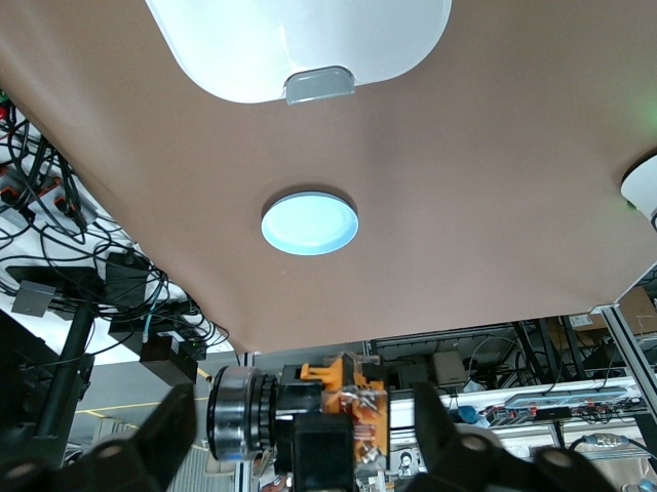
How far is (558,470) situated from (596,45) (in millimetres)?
609

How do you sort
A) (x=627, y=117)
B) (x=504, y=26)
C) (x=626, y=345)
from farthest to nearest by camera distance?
(x=626, y=345) → (x=627, y=117) → (x=504, y=26)

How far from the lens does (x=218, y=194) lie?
2.325ft

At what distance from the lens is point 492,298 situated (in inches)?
44.79

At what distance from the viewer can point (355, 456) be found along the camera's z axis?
0.909 feet

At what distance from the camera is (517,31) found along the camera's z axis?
49.6cm

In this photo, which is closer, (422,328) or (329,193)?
(329,193)

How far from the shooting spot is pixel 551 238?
0.894 meters

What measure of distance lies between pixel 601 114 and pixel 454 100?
0.794ft

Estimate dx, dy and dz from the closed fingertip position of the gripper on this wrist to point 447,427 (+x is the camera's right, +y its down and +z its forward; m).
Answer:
(0.045, -0.007, -0.048)

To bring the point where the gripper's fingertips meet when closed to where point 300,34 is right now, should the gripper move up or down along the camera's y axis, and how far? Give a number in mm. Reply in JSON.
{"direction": "up", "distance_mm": 238}

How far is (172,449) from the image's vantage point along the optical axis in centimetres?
12.6

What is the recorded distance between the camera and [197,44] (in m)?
0.332

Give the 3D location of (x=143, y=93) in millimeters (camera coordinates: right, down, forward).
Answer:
(-255, -209, 535)

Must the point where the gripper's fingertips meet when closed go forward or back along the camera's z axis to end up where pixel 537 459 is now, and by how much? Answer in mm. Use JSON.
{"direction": "back", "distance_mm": 66}

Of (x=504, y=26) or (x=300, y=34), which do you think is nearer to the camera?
(x=300, y=34)

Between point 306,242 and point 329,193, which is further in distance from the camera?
point 306,242

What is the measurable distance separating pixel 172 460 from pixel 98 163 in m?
0.632

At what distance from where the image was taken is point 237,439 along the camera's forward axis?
28.1 centimetres

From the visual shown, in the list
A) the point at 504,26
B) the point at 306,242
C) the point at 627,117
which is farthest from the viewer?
the point at 306,242

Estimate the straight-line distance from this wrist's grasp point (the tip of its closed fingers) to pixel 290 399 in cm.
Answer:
13.9

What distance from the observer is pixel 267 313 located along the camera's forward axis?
112.0 cm

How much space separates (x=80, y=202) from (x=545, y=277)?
42.58 inches

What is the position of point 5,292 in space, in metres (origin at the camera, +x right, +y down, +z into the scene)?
(-0.756, 0.105, 0.915)

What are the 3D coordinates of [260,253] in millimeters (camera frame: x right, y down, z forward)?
(-155, 13, 874)

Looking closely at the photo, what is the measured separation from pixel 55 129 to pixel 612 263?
1.222m

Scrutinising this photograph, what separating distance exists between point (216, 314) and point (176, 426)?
1021 mm
